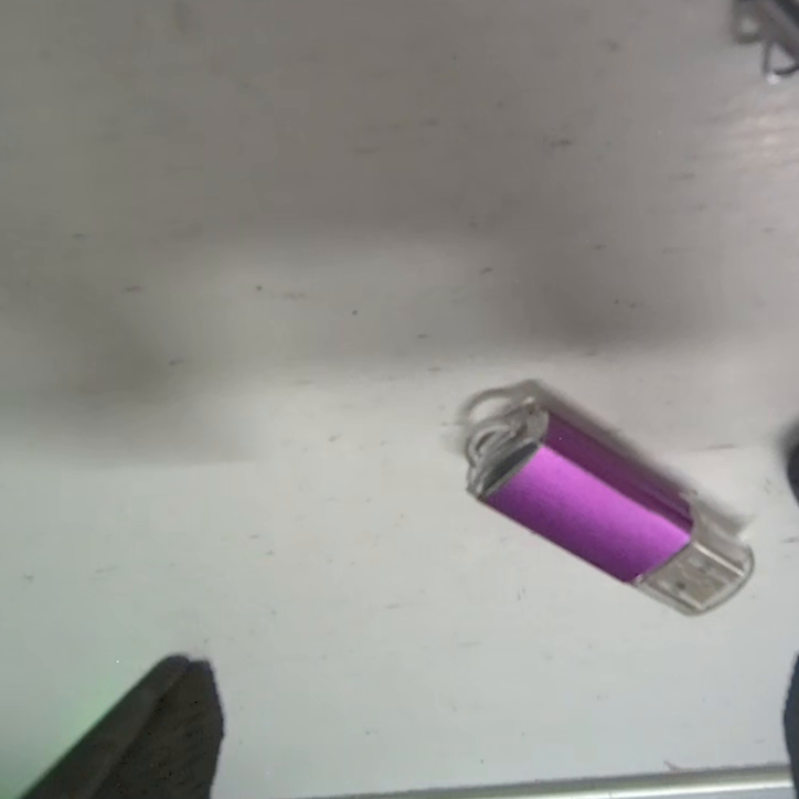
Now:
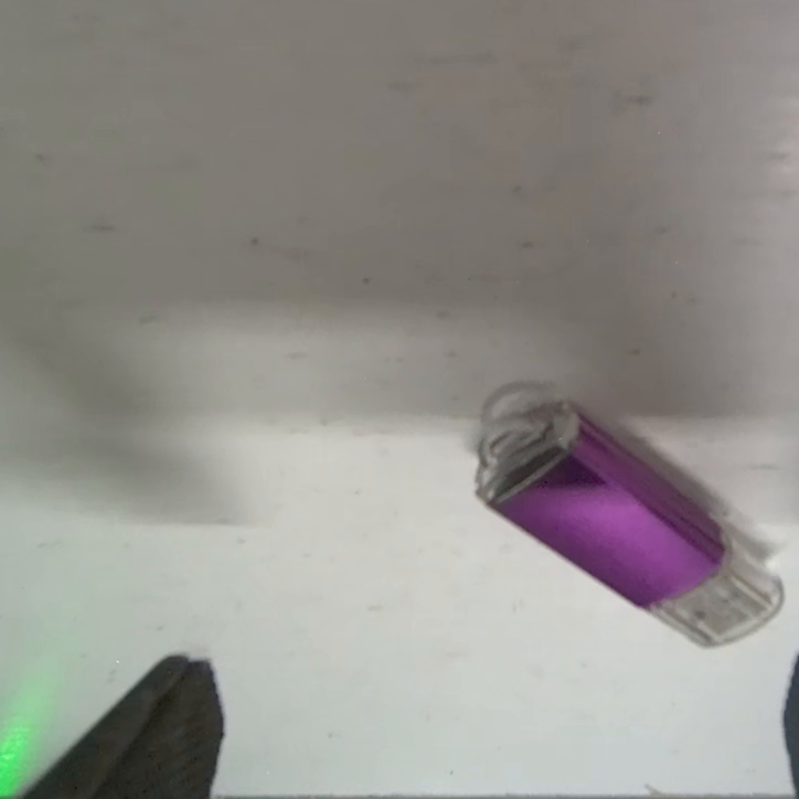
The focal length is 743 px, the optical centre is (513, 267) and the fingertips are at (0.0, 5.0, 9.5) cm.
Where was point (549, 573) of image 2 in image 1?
[544, 560]
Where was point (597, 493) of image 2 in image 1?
[573, 481]
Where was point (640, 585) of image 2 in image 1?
[622, 562]
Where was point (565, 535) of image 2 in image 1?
[549, 520]
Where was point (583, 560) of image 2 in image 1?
[567, 542]
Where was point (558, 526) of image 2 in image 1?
[542, 512]
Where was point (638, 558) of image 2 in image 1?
[617, 538]
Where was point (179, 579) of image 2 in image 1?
[217, 588]
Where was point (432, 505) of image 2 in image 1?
[432, 505]
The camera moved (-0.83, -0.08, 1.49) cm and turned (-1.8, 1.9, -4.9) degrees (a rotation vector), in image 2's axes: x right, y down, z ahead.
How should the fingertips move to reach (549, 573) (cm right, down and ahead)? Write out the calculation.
In image 1: (544, 560)
Lens distortion: small
Without the rotation = (544, 560) rotated by (1.8, -1.9, 4.9) degrees = (495, 534)
Shift in x = 495 - 549 = -54 px
Pixels from centre = 495 - 513 = -18 px
Depth = (focal length × move right - pixels from centre × move ahead) / shift = (743 × (-0.83) - (-18) × 1.49) / (-54) = (-616.69 - (-26.82)) / (-54) = -589.87 / (-54) = 10.9 cm
Right of the camera ≈ 0.5 cm
Down from the camera ≈ 4.2 cm
From the fingertips = (right, down, depth) - fingertips = (0.5, 4.2, 10.9) - (0.0, 5.0, 9.5) = (0.5, -0.8, 1.4) cm
Between the fingers? no
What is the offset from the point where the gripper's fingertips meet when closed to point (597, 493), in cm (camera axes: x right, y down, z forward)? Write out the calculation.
In image 1: (573, 481)
Lens distortion: small
Without the rotation = (573, 481) rotated by (1.8, -1.9, 4.9) degrees = (531, 459)
Shift in x = 531 - 597 = -66 px
Pixels from centre = 531 - 513 = 18 px
Depth = (focal length × move right - pixels from centre × move ahead) / shift = (743 × (-0.83) - 18 × 1.49) / (-66) = (-616.69 - 26.82) / (-66) = -643.51 / (-66) = 9.8 cm
Right of the camera ≈ 1.1 cm
Down from the camera ≈ 2.8 cm
From the fingertips = (right, down, depth) - fingertips = (1.1, 2.8, 9.8) - (0.0, 5.0, 9.5) = (1.1, -2.2, 0.3) cm
Between the fingers? no
